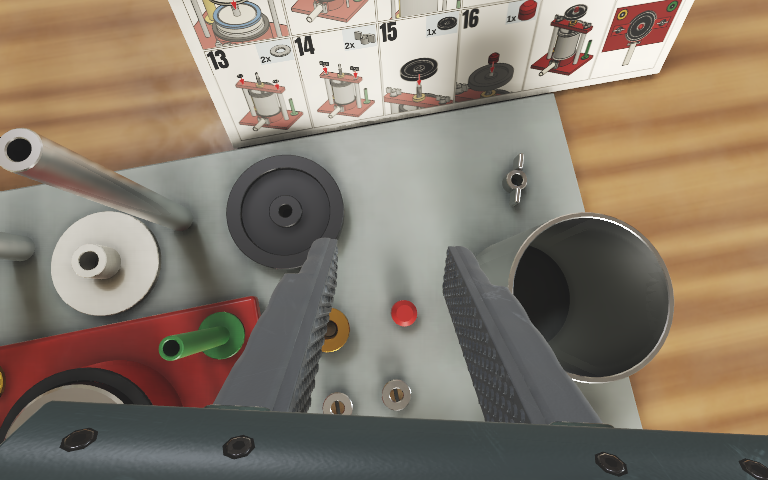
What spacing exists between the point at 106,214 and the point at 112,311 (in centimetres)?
8.4

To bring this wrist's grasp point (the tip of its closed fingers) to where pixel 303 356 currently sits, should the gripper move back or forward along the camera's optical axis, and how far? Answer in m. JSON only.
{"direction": "back", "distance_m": 0.097}

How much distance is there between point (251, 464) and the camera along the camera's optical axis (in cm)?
6.4

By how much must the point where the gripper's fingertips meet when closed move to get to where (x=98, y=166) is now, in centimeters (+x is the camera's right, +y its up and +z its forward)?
(-16.9, 5.5, 4.6)

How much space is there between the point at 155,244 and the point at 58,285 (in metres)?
0.086

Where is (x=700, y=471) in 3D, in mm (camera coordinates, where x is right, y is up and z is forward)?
(50, -37, 69)

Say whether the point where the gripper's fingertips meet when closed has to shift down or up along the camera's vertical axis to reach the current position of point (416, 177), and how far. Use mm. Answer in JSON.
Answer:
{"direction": "up", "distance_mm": 70}

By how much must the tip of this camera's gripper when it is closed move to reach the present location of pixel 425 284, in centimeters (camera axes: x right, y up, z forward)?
(3.4, -2.7, 18.0)

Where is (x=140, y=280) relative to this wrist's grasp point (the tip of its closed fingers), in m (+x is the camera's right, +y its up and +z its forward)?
(-0.211, -0.022, 0.165)

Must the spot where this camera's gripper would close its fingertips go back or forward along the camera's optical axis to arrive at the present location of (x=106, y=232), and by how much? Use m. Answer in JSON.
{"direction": "forward", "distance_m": 0.169}

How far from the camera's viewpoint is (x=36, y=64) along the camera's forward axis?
413 millimetres

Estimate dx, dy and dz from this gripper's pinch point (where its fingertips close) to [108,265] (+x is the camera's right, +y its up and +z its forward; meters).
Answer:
(-0.228, -0.009, 0.148)

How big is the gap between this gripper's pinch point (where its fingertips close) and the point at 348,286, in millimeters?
183

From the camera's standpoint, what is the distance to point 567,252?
36.0cm

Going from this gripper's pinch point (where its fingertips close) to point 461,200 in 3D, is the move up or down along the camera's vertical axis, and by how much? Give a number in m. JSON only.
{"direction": "up", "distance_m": 0.049}

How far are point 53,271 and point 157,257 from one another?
8.7 centimetres

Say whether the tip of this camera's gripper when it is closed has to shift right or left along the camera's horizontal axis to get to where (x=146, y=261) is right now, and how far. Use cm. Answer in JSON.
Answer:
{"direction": "left", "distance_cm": 20.8}

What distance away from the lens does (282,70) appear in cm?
35.4

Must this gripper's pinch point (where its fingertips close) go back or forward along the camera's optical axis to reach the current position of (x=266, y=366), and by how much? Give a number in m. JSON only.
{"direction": "back", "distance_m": 0.104}

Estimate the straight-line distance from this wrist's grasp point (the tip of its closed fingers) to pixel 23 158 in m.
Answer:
0.190
